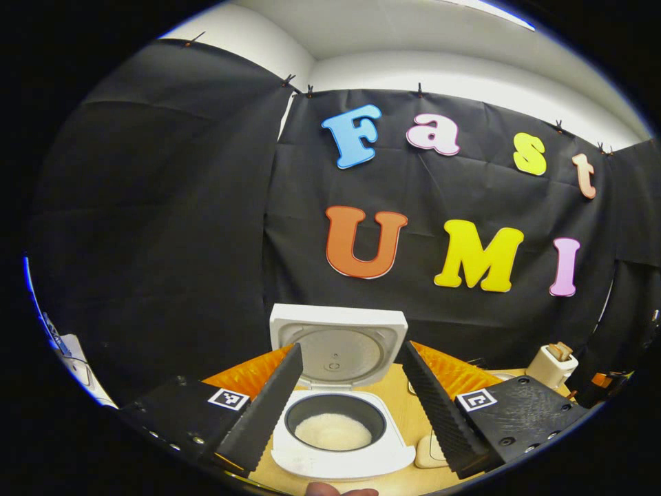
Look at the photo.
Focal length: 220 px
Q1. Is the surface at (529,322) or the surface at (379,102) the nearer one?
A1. the surface at (529,322)

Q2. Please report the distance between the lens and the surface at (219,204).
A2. 681 millimetres

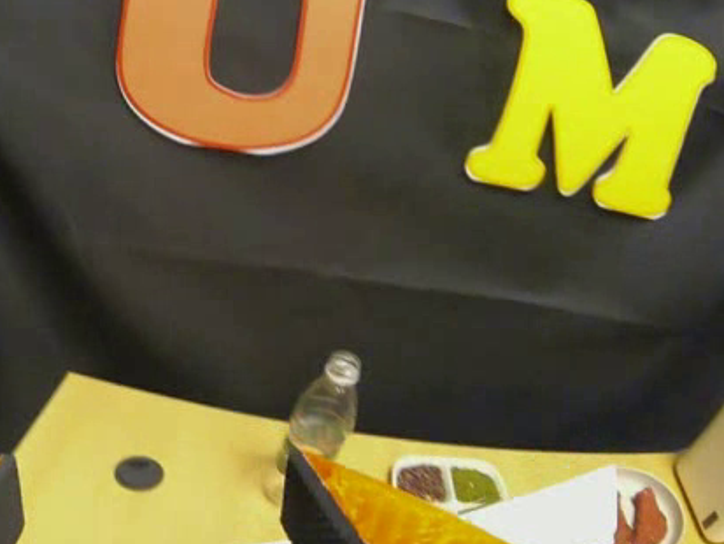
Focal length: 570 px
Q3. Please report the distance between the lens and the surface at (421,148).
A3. 619 millimetres

